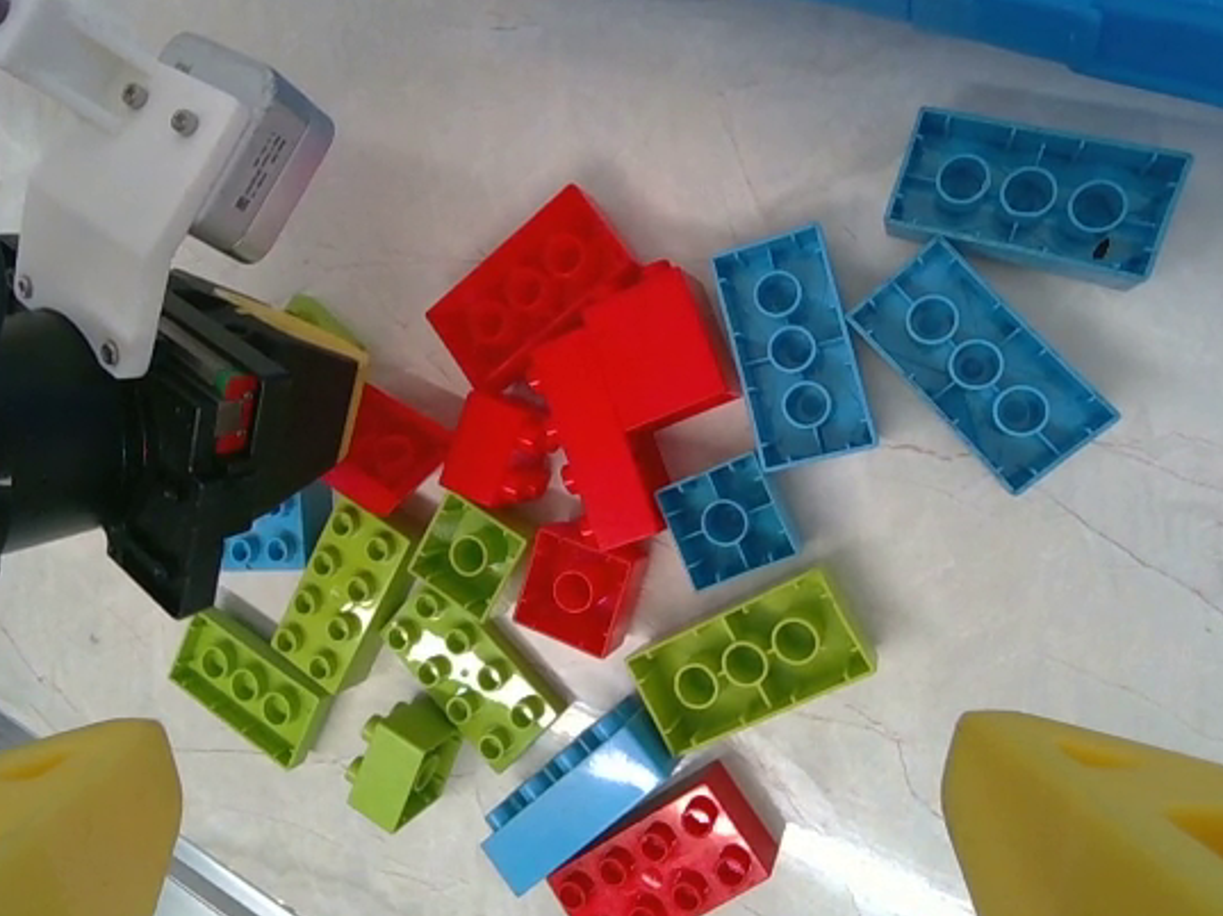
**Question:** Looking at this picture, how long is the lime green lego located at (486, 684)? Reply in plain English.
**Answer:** The length of the lime green lego located at (486, 684) is about 2.5 inches.

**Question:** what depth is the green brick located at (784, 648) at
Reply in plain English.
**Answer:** The range from the camera to the green brick located at (784, 648) is 9.9 inches.

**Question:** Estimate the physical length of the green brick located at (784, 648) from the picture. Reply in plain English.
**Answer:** The overall length of the green brick located at (784, 648) works out to 2.5 inches.

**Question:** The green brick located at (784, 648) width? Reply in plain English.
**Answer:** Width-wise, the green brick located at (784, 648) comes in at 1.2 inches.

